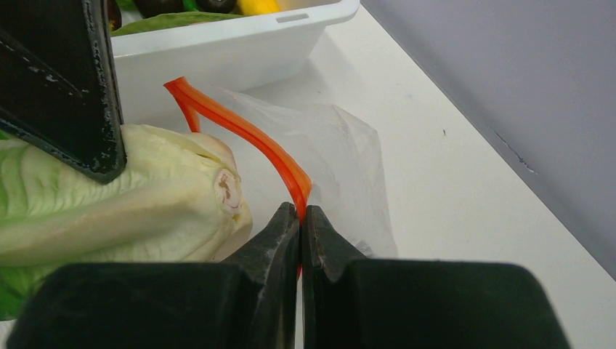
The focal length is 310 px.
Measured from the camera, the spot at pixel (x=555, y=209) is 55.4cm away.
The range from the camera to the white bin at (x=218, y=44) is 28.2cm.
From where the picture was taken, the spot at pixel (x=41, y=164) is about 12.5cm away.
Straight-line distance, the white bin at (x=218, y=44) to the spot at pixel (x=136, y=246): 21.2cm.
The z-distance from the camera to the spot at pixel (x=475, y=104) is 58.4cm.
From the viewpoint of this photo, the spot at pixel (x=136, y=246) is 13.0cm away.
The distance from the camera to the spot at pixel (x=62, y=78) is 11.4cm.
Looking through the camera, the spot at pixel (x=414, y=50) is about 60.9cm away.
